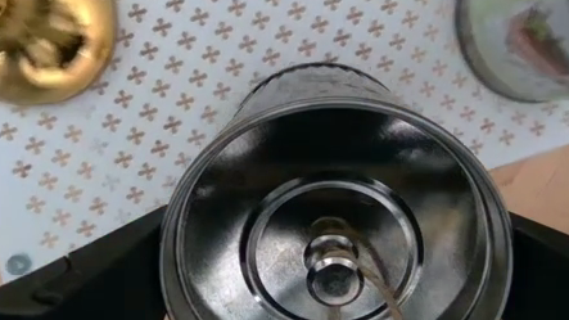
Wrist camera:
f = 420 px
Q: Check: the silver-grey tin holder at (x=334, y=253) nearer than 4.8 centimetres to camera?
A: Nope
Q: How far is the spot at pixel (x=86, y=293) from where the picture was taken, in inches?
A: 2.6 inches
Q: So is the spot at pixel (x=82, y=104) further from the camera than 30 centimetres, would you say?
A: Nope
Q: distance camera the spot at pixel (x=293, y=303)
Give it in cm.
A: 9.3 centimetres
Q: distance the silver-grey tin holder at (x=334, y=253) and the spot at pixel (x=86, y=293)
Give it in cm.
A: 4.3 centimetres
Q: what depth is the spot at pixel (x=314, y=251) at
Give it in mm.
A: 83 millimetres
